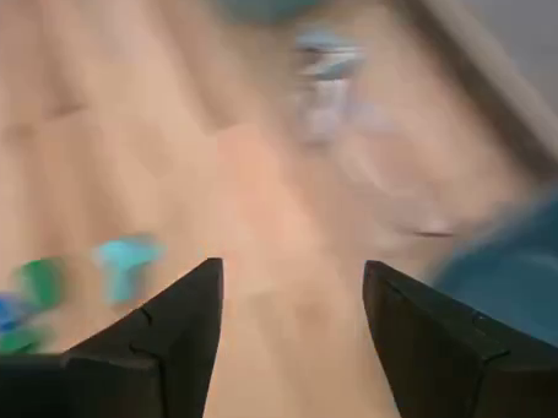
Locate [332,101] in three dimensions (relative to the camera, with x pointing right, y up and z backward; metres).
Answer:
(0.047, 0.095, -0.354)

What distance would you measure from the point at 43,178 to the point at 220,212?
0.17 meters

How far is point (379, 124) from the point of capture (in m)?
0.36

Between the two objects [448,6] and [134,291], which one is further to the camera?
[448,6]

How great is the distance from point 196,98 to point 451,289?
274 millimetres

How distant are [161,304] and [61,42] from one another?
1.428 feet

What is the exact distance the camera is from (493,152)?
34.6 cm

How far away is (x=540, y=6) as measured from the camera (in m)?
0.39

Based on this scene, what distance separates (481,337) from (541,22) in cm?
43.3

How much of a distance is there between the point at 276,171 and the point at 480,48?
0.729 ft

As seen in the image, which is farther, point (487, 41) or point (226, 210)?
point (487, 41)

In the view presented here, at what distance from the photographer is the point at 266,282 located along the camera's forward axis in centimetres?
31.6

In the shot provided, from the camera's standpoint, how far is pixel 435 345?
7.2cm

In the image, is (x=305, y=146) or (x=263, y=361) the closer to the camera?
(x=263, y=361)

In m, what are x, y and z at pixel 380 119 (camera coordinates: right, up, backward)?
(0.090, 0.080, -0.360)

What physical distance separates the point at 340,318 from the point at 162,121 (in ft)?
0.77

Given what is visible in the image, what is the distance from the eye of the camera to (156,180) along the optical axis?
348 mm

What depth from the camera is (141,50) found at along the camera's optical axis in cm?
39.7

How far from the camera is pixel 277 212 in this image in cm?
33.5

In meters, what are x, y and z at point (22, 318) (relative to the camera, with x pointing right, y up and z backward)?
(-0.204, -0.087, -0.306)

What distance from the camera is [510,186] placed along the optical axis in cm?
33.5

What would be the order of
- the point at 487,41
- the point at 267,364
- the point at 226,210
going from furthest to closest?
1. the point at 487,41
2. the point at 226,210
3. the point at 267,364

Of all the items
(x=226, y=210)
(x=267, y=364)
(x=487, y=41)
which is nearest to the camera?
(x=267, y=364)
